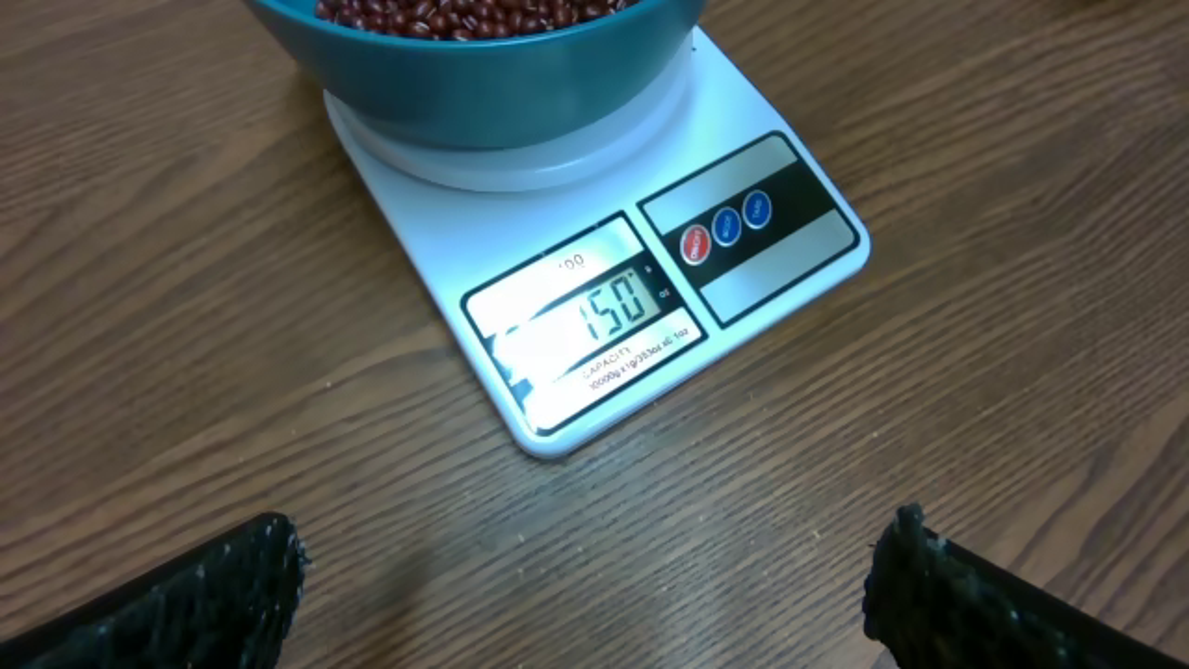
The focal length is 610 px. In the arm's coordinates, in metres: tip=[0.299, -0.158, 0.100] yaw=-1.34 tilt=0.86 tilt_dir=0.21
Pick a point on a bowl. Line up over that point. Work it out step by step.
Bowl: pixel (489, 93)
Spot straight below the gripper: (583, 572)
Error right in the image: about -0.029 m
Error up in the image: about 0.115 m
Image right, in the arm's axes = (cos(yaw), sin(yaw)) = (cos(-1.34), sin(-1.34)) = (0.229, -0.973)
Image up, in the arm's axes = (-sin(yaw), cos(yaw)) = (0.973, 0.229)
Move = error right * image right + error up * image up = -0.029 * (0.229, -0.973) + 0.115 * (0.973, 0.229) = (0.105, 0.055) m
New position = tip + move = (0.299, -0.158) + (0.105, 0.055) = (0.404, -0.103) m
Length of the move = sqrt(0.105^2 + 0.055^2) = 0.119 m
Lined up before the move (within 0.02 m)? 0.119 >= 0.02, so no
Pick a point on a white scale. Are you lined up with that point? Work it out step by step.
White scale: pixel (621, 244)
Spot straight below the gripper: (583, 572)
Error right in the image: about 0.011 m
Error up in the image: about 0.108 m
Image right, in the arm's axes = (cos(yaw), sin(yaw)) = (cos(-1.34), sin(-1.34)) = (0.229, -0.973)
Image up, in the arm's axes = (-sin(yaw), cos(yaw)) = (0.973, 0.229)
Move = error right * image right + error up * image up = 0.011 * (0.229, -0.973) + 0.108 * (0.973, 0.229) = (0.108, 0.014) m
New position = tip + move = (0.299, -0.158) + (0.108, 0.014) = (0.407, -0.144) m
Length of the move = sqrt(0.108^2 + 0.014^2) = 0.109 m
Lined up (within 0.02 m)? 0.109 >= 0.02, so no
